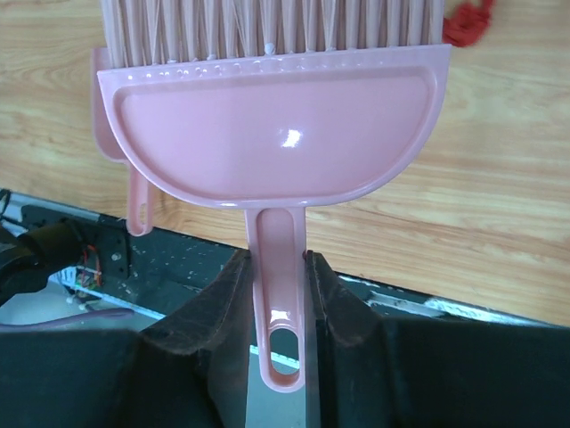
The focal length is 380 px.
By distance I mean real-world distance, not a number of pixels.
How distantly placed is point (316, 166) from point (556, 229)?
0.270 m

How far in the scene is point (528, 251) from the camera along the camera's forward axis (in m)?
0.316

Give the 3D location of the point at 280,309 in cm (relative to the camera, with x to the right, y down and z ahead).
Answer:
(-0.2, 3.8, 15.3)

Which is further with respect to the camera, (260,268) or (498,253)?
(498,253)

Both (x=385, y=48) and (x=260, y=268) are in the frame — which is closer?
(x=385, y=48)

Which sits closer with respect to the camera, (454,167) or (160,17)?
(160,17)

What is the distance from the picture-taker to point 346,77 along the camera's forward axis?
0.119m

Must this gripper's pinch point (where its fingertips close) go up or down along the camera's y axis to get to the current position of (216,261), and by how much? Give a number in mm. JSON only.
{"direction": "down", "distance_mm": 38}

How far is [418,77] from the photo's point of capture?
0.120m

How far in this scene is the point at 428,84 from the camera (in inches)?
4.78

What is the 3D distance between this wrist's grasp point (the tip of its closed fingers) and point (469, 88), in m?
0.243

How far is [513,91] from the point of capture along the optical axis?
0.289m

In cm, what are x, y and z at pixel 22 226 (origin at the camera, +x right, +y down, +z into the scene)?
(-39.6, 1.8, 56.3)

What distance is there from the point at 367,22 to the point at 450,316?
12.35 inches

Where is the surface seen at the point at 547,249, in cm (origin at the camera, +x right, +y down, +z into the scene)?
(21.2, 2.8, 31.1)

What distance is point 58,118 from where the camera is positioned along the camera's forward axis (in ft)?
1.571

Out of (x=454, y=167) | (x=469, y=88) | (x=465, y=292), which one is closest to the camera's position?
(x=469, y=88)

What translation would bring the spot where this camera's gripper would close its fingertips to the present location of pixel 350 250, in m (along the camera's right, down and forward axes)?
(0.073, 0.018, 0.227)

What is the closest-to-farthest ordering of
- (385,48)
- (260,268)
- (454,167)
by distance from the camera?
(385,48) < (260,268) < (454,167)

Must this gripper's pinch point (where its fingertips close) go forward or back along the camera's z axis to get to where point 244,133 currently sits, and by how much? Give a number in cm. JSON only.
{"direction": "back", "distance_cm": 2.2}

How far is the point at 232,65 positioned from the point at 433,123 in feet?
0.223

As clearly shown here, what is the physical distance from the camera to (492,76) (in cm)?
29.1

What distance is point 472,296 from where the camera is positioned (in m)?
0.344

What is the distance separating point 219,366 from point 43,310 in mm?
660

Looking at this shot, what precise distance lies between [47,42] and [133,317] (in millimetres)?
367

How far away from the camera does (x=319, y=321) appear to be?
83 millimetres

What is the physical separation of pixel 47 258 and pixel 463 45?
491 mm
